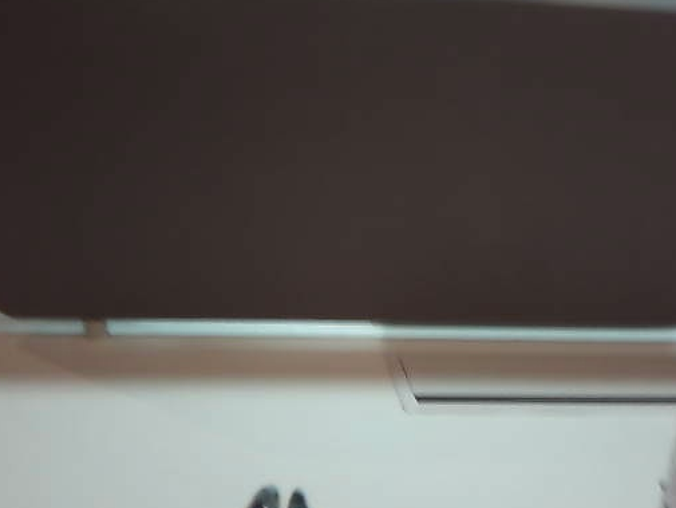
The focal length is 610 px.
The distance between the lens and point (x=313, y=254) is 0.616 meters.
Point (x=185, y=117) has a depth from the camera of 0.559 meters.
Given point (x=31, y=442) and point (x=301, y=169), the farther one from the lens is point (x=301, y=169).
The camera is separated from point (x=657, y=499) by 0.420 meters.
